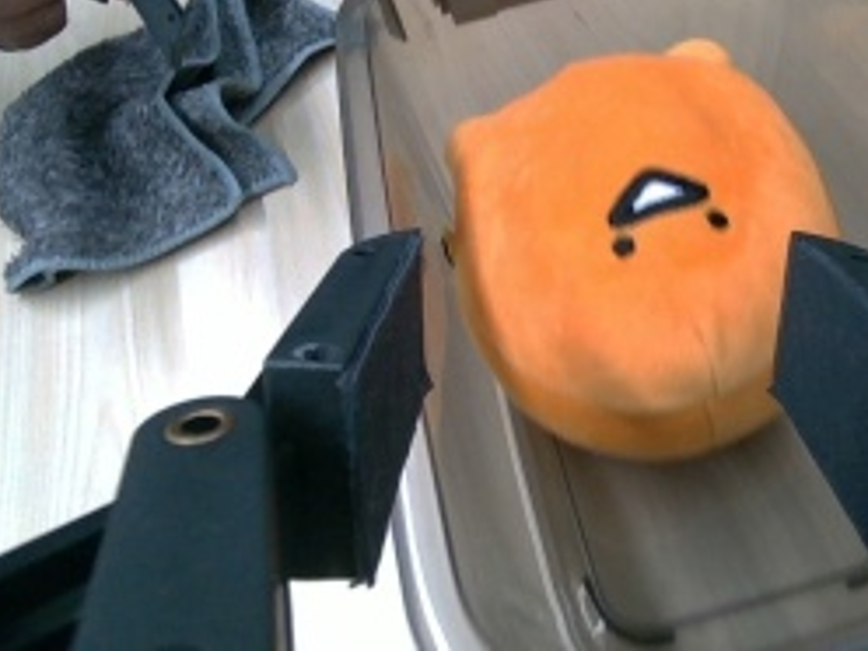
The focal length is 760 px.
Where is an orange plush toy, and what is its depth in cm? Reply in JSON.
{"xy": [638, 180], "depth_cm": 20.9}
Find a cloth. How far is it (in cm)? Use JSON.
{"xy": [134, 159], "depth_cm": 36.9}
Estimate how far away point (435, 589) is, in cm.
13.5
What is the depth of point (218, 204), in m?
0.360
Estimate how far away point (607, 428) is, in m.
0.208
